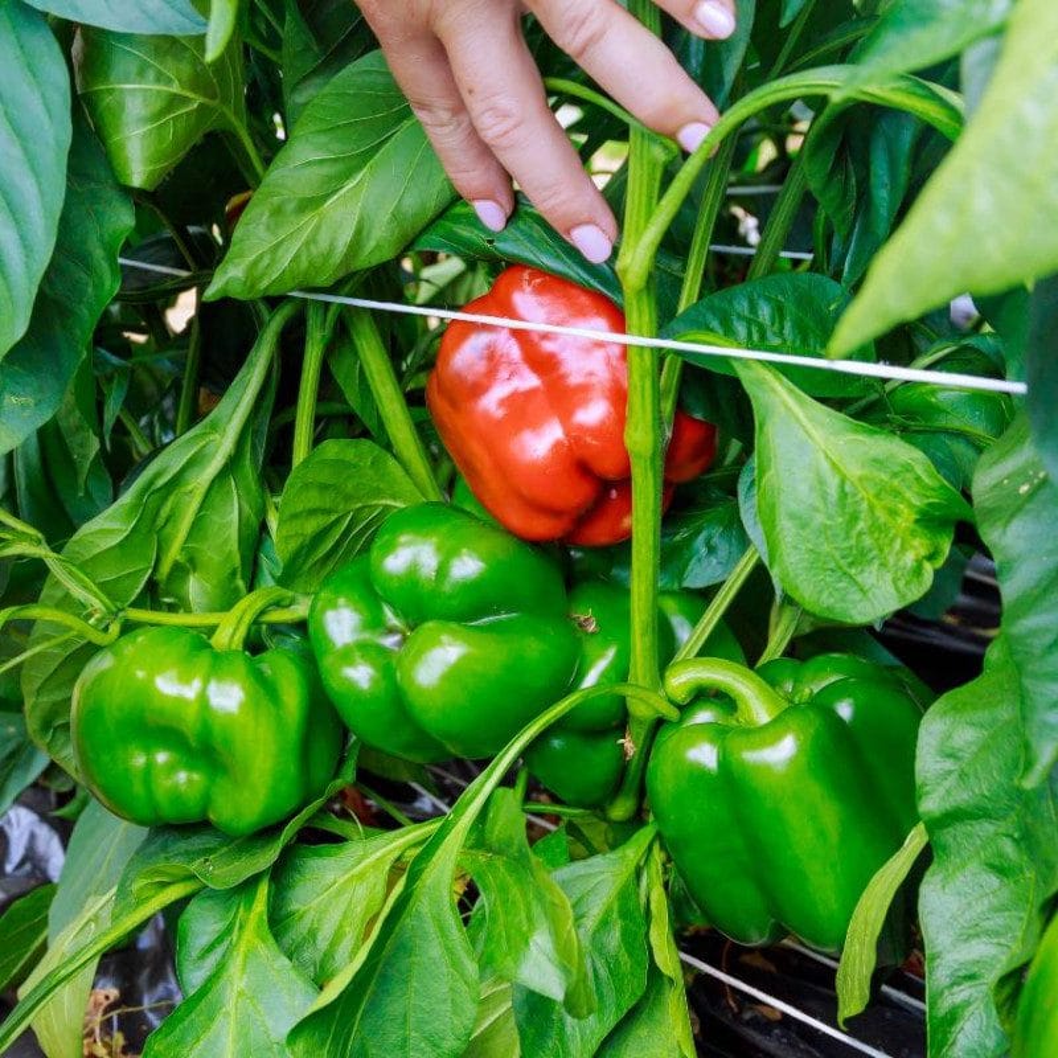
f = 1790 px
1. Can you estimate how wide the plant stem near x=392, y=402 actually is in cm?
Approx. 1.0 cm.
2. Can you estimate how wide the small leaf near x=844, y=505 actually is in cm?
Approx. 5.3 cm.
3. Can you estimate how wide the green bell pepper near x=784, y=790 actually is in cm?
Approx. 8.3 cm.
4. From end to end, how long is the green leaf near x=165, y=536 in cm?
Approx. 17.9 cm.
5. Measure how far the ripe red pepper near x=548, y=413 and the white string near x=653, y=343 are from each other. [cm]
Approx. 5.8 cm.
